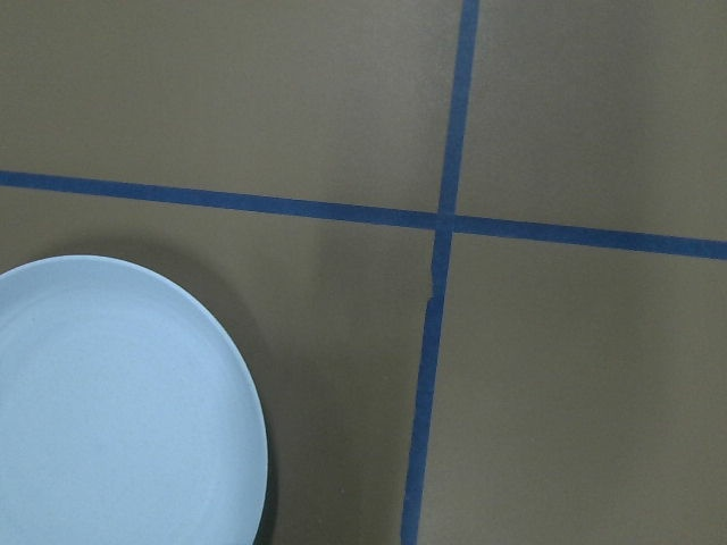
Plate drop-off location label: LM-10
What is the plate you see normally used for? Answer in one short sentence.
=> It is normally used for holding or serving food.
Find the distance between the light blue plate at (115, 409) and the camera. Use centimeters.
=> 32.0
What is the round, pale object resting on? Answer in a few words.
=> A tan surface with blue lines
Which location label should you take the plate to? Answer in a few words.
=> Location LM-10
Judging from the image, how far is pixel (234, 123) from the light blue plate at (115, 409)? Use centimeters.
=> 19.0
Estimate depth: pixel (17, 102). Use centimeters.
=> 34.7
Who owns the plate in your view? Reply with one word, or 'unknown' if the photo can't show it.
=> Unknown
